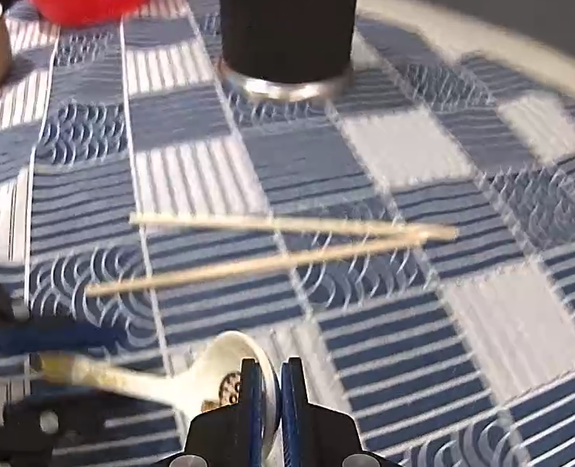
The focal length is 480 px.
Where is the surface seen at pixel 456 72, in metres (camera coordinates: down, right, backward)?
(-0.148, 0.156, -0.401)

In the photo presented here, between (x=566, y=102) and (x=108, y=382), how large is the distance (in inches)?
17.40

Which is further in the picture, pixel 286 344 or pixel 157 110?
pixel 157 110

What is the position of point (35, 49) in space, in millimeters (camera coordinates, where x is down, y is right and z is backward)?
(-196, -260, -420)

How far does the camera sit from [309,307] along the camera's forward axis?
24.1 centimetres

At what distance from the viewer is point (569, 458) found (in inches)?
7.34

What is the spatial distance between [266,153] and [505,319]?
0.602 ft

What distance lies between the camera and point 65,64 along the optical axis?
1.300 ft

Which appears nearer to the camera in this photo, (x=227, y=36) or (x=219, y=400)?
(x=219, y=400)

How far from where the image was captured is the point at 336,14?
31.6 cm

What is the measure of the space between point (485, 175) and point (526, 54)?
0.23 m

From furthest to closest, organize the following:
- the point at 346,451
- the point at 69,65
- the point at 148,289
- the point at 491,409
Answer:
the point at 69,65 → the point at 148,289 → the point at 491,409 → the point at 346,451

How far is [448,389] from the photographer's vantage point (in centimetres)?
21.3

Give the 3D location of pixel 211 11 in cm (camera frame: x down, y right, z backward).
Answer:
(-23.9, -7.9, -46.8)

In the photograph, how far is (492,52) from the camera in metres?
0.43

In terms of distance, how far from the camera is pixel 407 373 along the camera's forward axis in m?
0.22

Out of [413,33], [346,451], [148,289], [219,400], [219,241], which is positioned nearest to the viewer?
[346,451]

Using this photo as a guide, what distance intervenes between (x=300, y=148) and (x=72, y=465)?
23.9cm

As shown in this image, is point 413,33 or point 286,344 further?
point 413,33

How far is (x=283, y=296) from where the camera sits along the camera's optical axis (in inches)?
9.63

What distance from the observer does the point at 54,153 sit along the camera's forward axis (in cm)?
31.3

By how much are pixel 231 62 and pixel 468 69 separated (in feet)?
0.72

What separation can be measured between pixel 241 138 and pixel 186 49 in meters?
0.15
